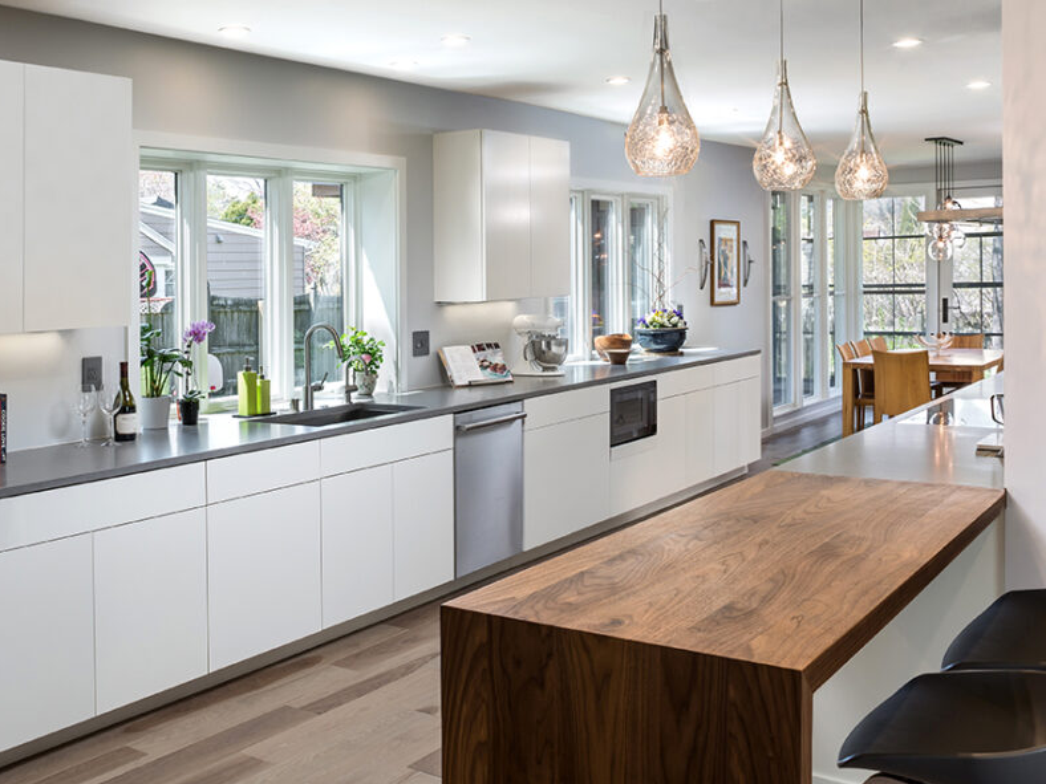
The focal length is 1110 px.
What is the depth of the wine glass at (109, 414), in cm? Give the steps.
Edge pixels: (107, 391), (108, 446)
Physical size ≈ 20.4 cm
Size in pixels = √((108 - 107)² + (446 - 391)²) = 55 px
Distance from the camera = focal length · physical size / size in pixels = 1110 · 20.4 / 55 = 411.7 cm
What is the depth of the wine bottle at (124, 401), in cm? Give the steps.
Edge pixels: (124, 360), (124, 441)
Physical size ≈ 29.3 cm
Size in pixels = 441 - 360 = 81 px
Distance from the camera = focal length · physical size / size in pixels = 1110 · 29.3 / 81 = 401.5 cm
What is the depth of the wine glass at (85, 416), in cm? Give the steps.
Edge pixels: (86, 391), (84, 445)
Physical size ≈ 19.4 cm
Size in pixels = √((86 - 84)² + (445 - 391)²) = 54 px
Distance from the camera = focal length · physical size / size in pixels = 1110 · 19.4 / 54 = 398.8 cm
